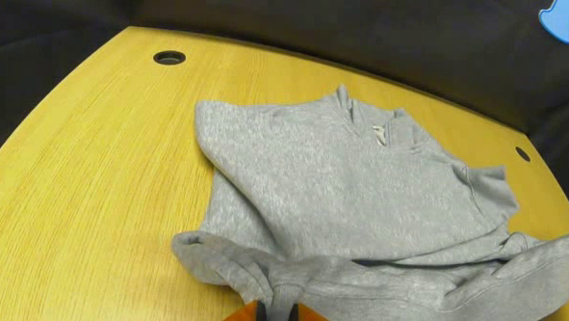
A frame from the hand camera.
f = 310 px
> Compare the spot at pixel [121, 140] with the yellow wooden table at [71, 234]: which one is closer to the camera?
(a) the spot at pixel [121, 140]
(b) the yellow wooden table at [71, 234]
b
> I'd like the distance from the camera to the grey sweatshirt at [355, 216].
(a) 152 mm
(b) 290 mm
b
> Which object lies further away from the lens, the spot at pixel [482, 173] or the spot at pixel [422, 45]?
(a) the spot at pixel [482, 173]
(b) the spot at pixel [422, 45]
b
